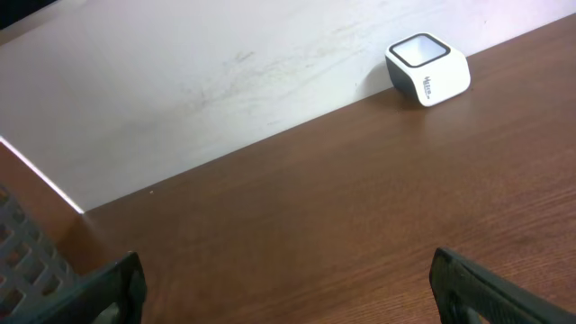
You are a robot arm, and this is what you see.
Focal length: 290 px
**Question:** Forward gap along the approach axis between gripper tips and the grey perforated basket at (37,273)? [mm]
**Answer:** 149 millimetres.

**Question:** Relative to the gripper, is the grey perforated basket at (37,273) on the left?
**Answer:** Yes.

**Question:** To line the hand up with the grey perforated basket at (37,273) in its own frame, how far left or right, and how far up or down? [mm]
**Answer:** 262 millimetres left, 164 millimetres down.

